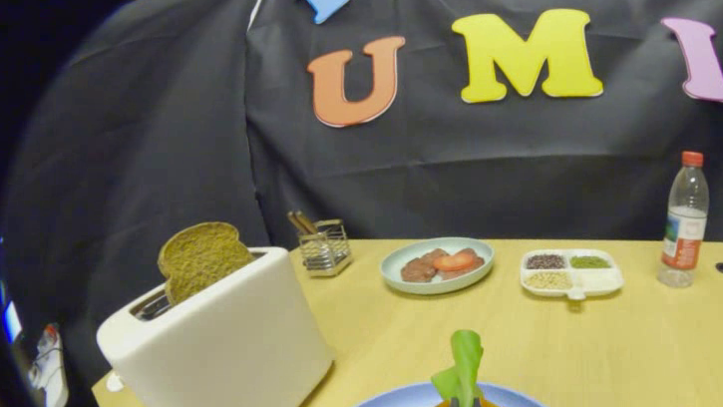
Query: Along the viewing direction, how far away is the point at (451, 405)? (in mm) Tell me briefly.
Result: 107 millimeters.
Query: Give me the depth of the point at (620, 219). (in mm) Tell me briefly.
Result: 597 millimeters or so.
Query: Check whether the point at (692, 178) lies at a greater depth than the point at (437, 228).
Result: No
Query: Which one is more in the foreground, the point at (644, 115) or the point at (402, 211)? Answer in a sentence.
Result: The point at (644, 115) is nearer.
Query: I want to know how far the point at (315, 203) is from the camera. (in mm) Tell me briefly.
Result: Somewhere near 1048 millimeters.
